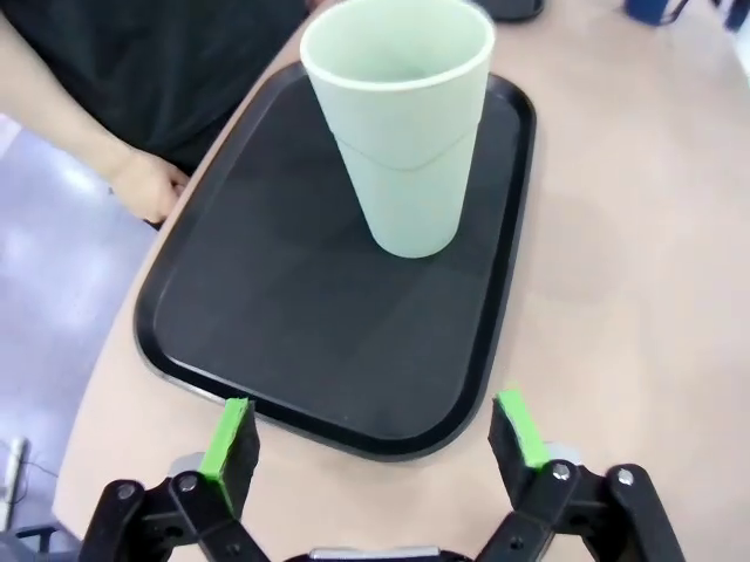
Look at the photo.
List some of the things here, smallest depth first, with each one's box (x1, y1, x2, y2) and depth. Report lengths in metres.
black object: [79, 400, 684, 562]; 0.077 m
light green cup: [300, 0, 495, 258]; 0.150 m
black tray: [135, 64, 536, 460]; 0.302 m

